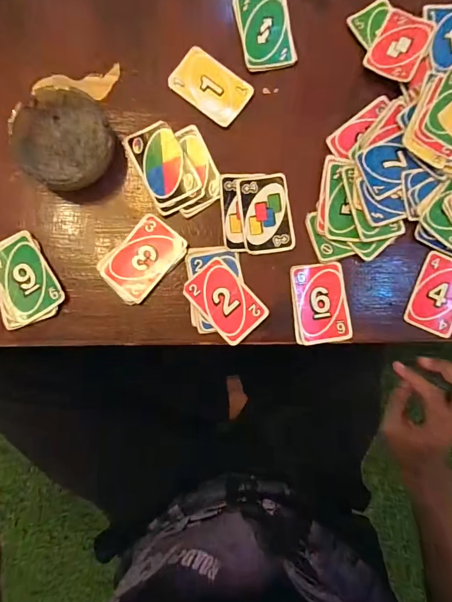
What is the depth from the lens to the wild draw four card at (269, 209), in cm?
37.8
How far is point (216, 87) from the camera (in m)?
0.38
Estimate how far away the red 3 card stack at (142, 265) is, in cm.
36.9
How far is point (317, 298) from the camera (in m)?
0.37
